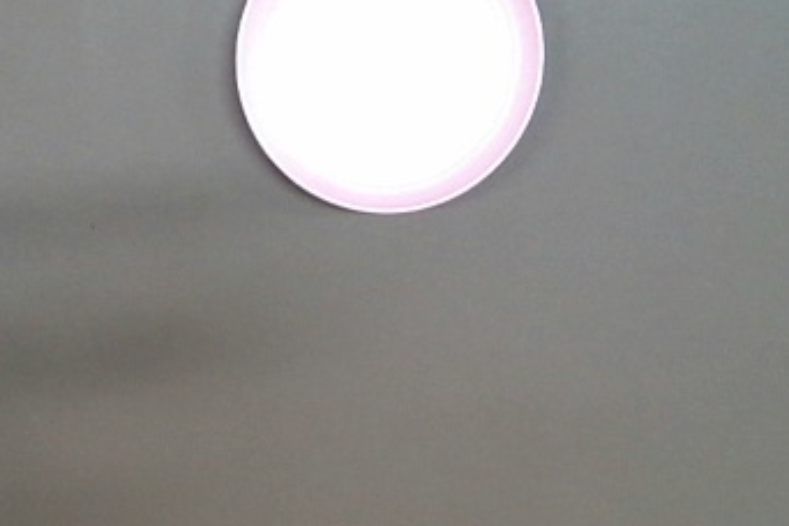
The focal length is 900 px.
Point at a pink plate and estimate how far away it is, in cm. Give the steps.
Location: (391, 28)
Edges: (236, 56), (543, 56)
Span in pixels = 543 - 236 = 307 px
Physical span: about 19.6 cm
Depth = focal length * physical span / span in pixels = 900 * 19.6 / 307 = 57.5 cm
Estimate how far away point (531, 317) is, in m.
0.62
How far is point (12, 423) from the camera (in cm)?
64.5
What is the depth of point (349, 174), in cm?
59.5
